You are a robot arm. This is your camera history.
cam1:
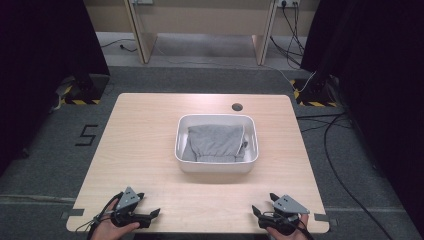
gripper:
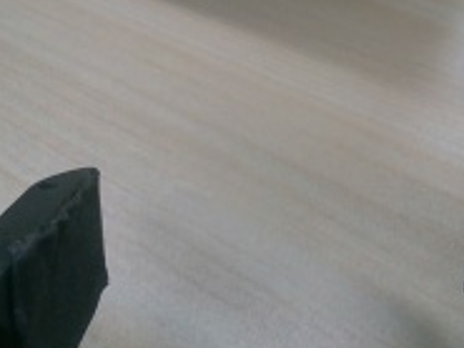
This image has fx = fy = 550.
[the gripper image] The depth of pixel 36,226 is 7 centimetres.
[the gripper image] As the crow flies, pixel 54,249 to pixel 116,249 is 6 centimetres.
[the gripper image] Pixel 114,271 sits 13 centimetres from the camera.
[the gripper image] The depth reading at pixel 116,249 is 13 centimetres.
